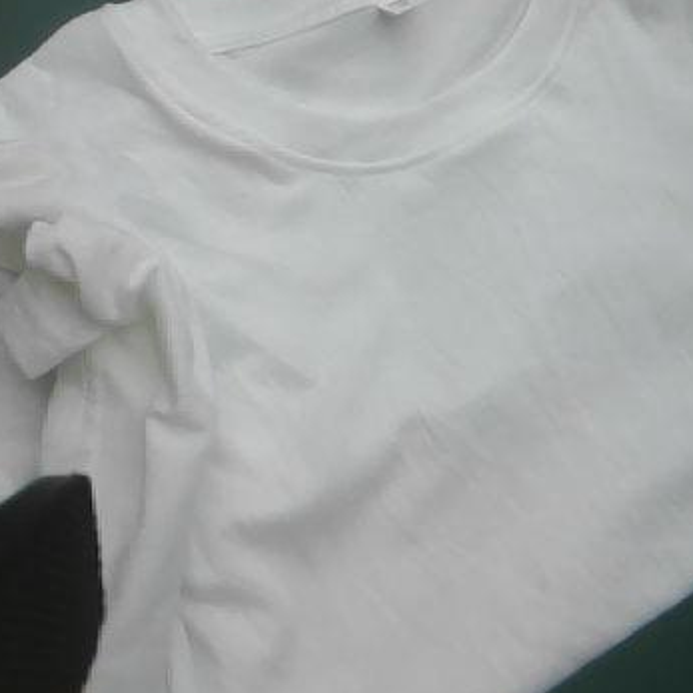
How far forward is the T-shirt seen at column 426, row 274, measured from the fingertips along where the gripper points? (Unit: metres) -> 0.237 m.
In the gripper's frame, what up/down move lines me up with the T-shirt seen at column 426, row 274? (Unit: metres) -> Down: 0.052 m.
